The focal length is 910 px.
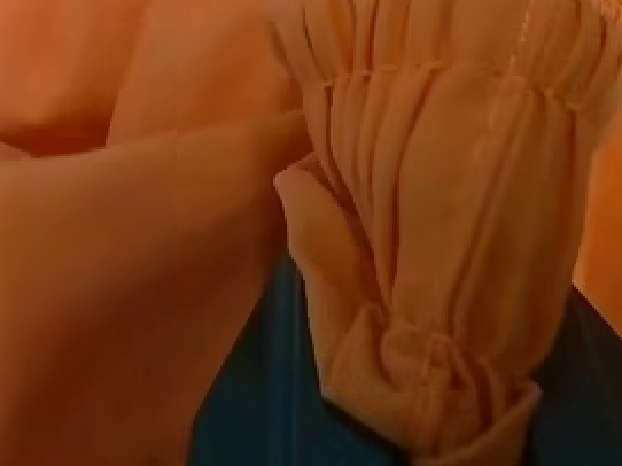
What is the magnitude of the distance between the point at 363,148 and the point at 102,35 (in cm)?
5.4

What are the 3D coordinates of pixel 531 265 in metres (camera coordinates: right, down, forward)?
(0.017, 0.002, 0.068)

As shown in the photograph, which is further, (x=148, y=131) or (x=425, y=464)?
(x=148, y=131)

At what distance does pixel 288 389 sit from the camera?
0.067 m

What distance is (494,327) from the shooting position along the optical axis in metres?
0.067

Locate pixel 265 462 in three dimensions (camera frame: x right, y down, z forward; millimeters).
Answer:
(-3, 15, 63)

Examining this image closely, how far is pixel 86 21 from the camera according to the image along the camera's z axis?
111mm

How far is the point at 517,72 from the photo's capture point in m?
0.067

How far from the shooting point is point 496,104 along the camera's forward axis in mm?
67

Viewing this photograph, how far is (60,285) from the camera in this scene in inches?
3.22

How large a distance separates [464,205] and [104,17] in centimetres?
6.3

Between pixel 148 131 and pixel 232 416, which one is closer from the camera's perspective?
pixel 232 416

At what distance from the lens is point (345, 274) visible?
70 millimetres

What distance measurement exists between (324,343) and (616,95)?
0.030 m

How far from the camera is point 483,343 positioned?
2.64 inches

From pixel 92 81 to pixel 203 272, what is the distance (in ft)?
0.118

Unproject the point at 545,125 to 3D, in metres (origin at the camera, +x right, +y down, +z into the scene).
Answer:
(0.018, -0.008, 0.068)

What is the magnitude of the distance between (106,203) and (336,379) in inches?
1.27

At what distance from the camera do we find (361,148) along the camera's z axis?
70 millimetres

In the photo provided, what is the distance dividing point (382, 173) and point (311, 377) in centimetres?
1.6

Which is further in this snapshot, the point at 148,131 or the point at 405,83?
the point at 148,131
